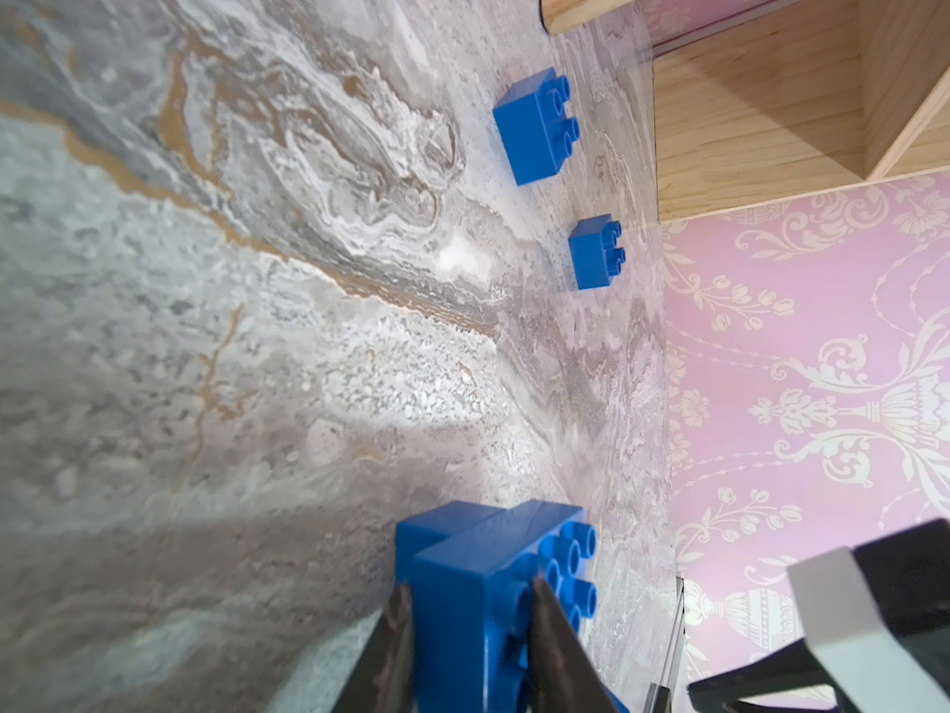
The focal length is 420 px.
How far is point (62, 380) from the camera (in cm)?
6.0
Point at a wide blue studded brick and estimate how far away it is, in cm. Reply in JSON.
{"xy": [491, 548], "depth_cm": 9.7}
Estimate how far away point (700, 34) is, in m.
0.522
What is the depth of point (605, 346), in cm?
30.9
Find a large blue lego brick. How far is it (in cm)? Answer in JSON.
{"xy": [536, 130], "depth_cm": 17.1}
